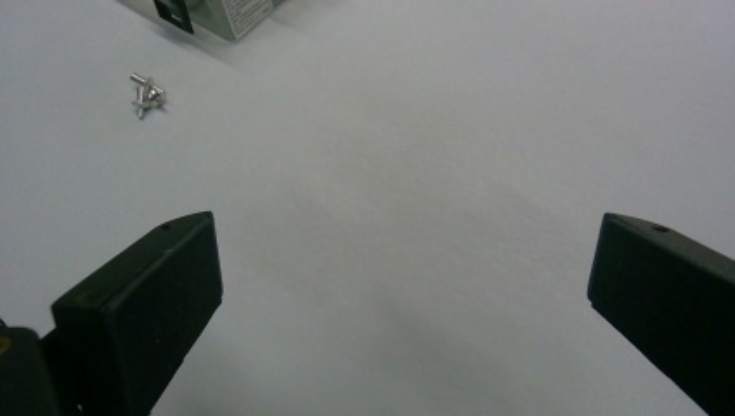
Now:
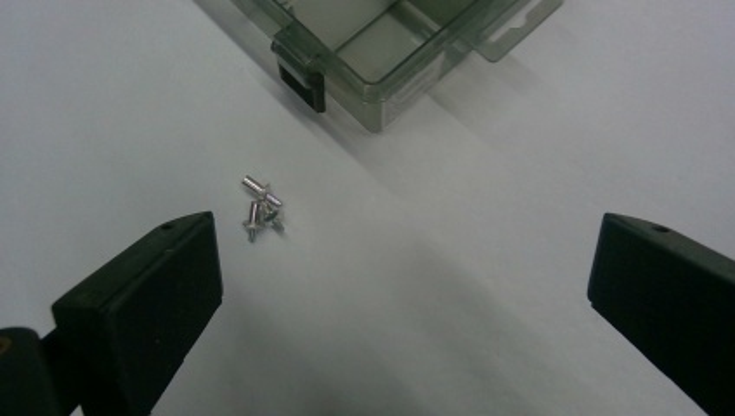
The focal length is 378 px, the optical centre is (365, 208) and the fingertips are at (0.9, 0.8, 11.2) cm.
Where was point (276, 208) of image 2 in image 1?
[159, 93]
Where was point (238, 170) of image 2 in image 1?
[128, 75]
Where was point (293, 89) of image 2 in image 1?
[168, 20]
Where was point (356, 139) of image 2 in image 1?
[219, 49]
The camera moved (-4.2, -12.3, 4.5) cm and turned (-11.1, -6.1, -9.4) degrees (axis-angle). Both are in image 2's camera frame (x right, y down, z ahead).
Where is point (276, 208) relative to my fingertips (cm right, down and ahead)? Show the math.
Match in image 1: (159, 93)
Lens distortion: small
Without the rotation = (159, 93) rotated by (11.1, 6.1, 9.4) degrees = (221, -16)
Shift in y = -16 - 208 = -224 px
Pixels from centre = -16 - 208 = -224 px
Depth = (focal length * move down - pixels from centre * move ahead) / shift = (378 * (-12.3) - (-224) * 4.5) / (-224) = (-4649.4 - (-1008)) / (-224) = -3641.4 / (-224) = 16.3 cm
Right of the camera = (x - centre x) * depth / focal length = (276 - 365) * 16.3 / 378 = -3.8 cm
Down from the camera = (y - centre y) * depth / focal length = (208 - 208) * 16.3 / 378 = 0.0 cm
Offset = (right, down, depth) - fingertips = (-3.8, 0.0, 16.3) - (0.9, 0.8, 11.2) = (-4.7, -0.8, 5.1) cm
Would closing now pinch that exact spot? no
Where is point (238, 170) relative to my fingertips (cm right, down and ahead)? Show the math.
Match in image 1: (128, 75)
Lens distortion: small
Without the rotation = (128, 75) rotated by (11.1, 6.1, 9.4) degrees = (192, -40)
Shift in y = -40 - 170 = -210 px
Pixels from centre = -40 - 208 = -248 px
Depth = (focal length * move down - pixels from centre * move ahead) / shift = (378 * (-12.3) - (-248) * 4.5) / (-210) = (-4649.4 - (-1116)) / (-210) = -3533.4 / (-210) = 16.8 cm
Right of the camera = (x - centre x) * depth / focal length = (238 - 365) * 16.8 / 378 = -5.6 cm
Down from the camera = (y - centre y) * depth / focal length = (170 - 208) * 16.8 / 378 = -1.7 cm
Offset = (right, down, depth) - fingertips = (-5.6, -1.7, 16.8) - (0.9, 0.8, 11.2) = (-6.5, -2.5, 5.6) cm
Would closing now pinch that exact spot? no
